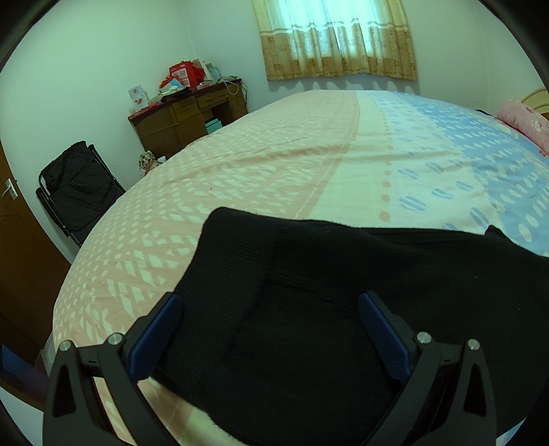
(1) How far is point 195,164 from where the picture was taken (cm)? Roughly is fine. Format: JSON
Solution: {"answer_cm": 31}
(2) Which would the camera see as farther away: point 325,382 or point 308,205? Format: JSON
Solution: {"answer": "point 308,205"}
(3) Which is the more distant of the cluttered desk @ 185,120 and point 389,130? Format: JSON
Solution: {"answer": "cluttered desk @ 185,120"}
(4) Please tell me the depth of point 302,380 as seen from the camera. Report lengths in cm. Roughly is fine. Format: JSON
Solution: {"answer_cm": 8}
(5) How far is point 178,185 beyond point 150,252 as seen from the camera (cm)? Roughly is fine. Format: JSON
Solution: {"answer_cm": 10}
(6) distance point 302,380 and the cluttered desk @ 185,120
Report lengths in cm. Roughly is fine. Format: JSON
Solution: {"answer_cm": 176}
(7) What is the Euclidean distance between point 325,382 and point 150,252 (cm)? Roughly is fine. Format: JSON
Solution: {"answer_cm": 17}
